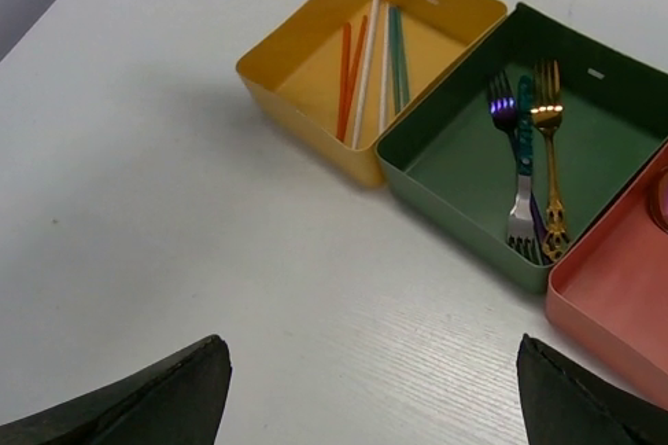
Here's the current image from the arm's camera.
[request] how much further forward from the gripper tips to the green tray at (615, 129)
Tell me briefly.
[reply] Roughly 13.3 in ahead of the tips.
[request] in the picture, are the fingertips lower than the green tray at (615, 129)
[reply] Yes.
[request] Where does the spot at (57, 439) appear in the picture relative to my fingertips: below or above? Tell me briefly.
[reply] The spot at (57, 439) appears below the fingertips in the picture.
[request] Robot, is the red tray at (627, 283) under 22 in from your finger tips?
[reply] Yes.
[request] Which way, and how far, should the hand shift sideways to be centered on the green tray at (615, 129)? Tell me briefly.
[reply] 8.0 in to the right or so.
